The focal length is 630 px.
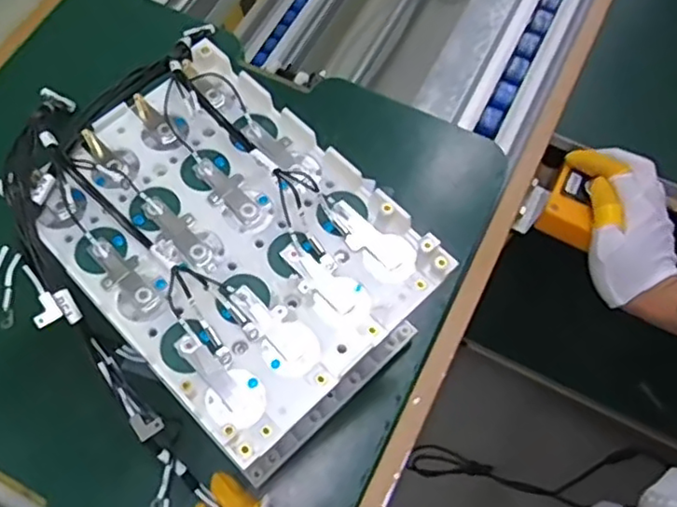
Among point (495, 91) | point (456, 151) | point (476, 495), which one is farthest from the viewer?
point (476, 495)

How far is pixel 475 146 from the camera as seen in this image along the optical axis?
0.629m

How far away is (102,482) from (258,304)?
0.220 meters

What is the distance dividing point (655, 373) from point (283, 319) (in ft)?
3.306

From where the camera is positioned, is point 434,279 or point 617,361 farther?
point 617,361

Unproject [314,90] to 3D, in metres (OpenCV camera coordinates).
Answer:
(-0.026, -0.165, 0.646)

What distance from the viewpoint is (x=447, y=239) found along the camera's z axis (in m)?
0.630

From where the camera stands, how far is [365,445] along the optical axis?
49.5cm

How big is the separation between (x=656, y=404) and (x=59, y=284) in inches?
44.97

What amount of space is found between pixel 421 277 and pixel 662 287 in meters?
0.289

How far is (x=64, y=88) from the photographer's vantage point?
60.9cm

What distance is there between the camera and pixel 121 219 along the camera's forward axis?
389 mm

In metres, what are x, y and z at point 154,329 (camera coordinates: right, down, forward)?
(-0.110, 0.045, 0.368)

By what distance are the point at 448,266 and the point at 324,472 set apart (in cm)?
20.2

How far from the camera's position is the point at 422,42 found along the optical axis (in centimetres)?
182.2

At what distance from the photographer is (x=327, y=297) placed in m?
0.382

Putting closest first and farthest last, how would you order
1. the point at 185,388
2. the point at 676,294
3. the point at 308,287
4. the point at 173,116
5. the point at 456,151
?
1. the point at 185,388
2. the point at 308,287
3. the point at 173,116
4. the point at 676,294
5. the point at 456,151

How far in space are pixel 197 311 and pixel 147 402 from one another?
0.250 feet

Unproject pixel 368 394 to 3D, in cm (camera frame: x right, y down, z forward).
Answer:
(2.4, 11.6, 51.4)

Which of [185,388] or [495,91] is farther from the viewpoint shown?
[495,91]

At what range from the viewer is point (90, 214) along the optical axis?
398 millimetres

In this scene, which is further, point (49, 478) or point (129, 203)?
point (49, 478)

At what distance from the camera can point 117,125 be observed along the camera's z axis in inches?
16.75
